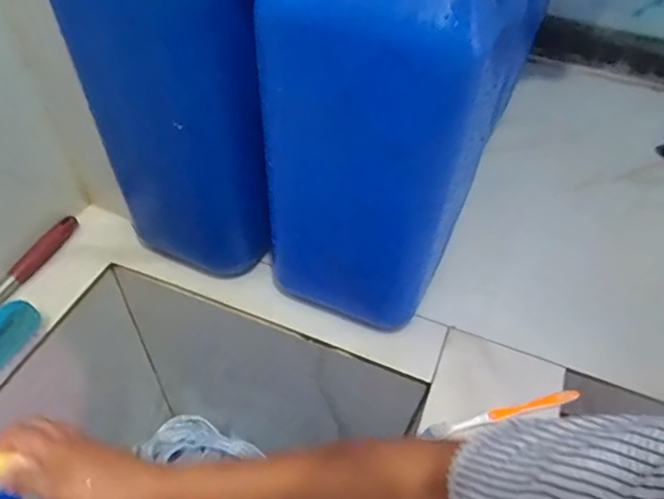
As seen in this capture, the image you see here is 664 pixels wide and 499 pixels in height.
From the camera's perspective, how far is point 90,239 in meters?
0.670

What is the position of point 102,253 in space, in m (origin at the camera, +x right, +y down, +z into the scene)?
(-0.280, 0.005, 0.657)

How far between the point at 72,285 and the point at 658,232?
890mm

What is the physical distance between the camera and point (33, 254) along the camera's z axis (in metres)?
0.633

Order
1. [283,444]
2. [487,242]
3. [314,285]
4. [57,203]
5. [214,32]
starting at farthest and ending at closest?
[487,242] > [283,444] > [57,203] > [314,285] > [214,32]

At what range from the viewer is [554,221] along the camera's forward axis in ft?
3.103

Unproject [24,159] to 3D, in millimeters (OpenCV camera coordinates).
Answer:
(-359, -105, 629)

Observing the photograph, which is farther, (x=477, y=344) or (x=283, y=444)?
(x=283, y=444)

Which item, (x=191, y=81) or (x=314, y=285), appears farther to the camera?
(x=314, y=285)

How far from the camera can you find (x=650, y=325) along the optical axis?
104.1cm

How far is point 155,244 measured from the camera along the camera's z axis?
0.624 meters

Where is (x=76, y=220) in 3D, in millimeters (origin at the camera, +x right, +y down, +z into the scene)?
(-320, -36, 675)

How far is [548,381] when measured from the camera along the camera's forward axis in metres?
0.577

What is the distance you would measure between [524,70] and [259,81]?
0.665 metres

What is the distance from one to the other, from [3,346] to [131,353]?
0.349 metres

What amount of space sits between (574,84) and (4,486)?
3.244 ft

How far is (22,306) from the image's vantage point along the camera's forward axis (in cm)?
57.4

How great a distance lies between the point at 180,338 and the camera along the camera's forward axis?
35.35 inches

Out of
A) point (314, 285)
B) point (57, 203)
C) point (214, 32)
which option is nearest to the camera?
point (214, 32)

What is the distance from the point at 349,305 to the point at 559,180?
48.3 cm

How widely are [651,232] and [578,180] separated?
16.6 centimetres

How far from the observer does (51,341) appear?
59.7 cm

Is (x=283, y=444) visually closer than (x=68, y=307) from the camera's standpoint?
No
